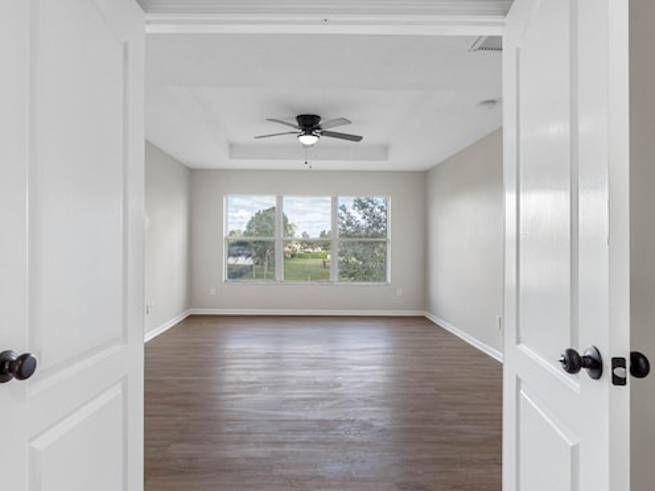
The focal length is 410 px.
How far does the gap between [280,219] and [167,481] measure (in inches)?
209

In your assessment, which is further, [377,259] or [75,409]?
[377,259]

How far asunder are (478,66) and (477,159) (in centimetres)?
238

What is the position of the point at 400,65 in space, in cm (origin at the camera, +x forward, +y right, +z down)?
(281, 50, -125)

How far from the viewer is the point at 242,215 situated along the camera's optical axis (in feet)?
23.2

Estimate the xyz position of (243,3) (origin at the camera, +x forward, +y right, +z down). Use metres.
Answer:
(1.56, -0.33, -0.96)

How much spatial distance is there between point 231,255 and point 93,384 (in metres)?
5.96

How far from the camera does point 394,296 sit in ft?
23.3

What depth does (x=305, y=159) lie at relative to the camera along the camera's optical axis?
604 cm

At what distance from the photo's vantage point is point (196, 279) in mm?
6849

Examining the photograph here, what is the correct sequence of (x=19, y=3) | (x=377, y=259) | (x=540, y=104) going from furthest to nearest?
(x=377, y=259) > (x=540, y=104) > (x=19, y=3)

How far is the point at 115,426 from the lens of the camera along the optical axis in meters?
1.30

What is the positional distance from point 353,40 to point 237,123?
279cm

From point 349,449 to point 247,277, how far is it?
16.1ft

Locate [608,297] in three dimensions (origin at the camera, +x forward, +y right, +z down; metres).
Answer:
(0.94, 0.62, 0.11)

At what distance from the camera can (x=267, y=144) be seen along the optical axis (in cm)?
592

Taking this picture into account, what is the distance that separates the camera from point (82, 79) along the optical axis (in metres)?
1.11

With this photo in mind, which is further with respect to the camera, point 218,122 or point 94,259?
point 218,122

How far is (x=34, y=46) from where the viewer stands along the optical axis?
3.06 ft

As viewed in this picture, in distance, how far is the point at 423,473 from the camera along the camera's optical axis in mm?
2239

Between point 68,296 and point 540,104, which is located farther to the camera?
point 540,104

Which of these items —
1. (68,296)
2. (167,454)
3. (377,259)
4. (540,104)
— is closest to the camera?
(68,296)

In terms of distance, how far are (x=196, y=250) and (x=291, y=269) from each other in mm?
1669
